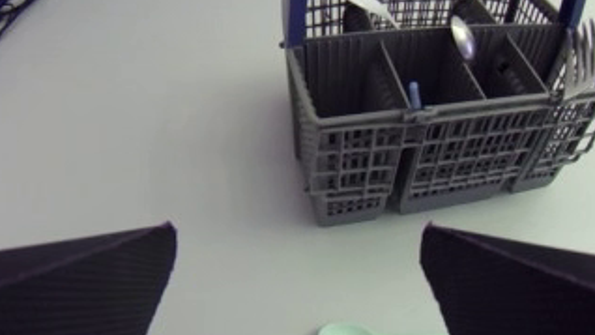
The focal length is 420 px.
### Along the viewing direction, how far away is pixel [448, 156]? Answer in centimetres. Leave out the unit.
25.9

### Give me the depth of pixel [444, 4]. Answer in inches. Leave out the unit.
13.0

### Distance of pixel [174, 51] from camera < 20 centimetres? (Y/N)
N

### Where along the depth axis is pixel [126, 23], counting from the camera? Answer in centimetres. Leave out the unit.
49.4

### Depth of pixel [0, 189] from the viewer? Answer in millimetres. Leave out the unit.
342

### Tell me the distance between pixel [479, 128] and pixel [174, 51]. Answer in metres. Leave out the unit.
0.346

